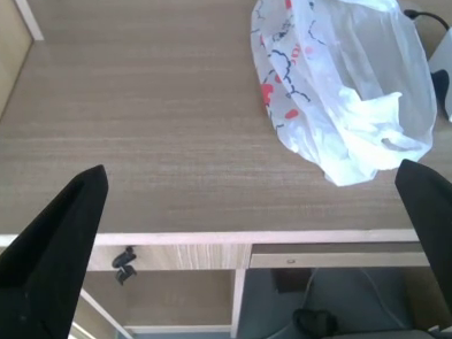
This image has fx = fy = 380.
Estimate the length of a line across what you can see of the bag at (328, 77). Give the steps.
Real size ≈ 21.5 cm
Endpoints: (263, 93), (423, 55)
Apparent size = √((423 - 263)² + (93 - 55)²) = 164 px
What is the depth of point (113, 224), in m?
0.407
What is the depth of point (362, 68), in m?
0.528
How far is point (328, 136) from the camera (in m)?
0.399
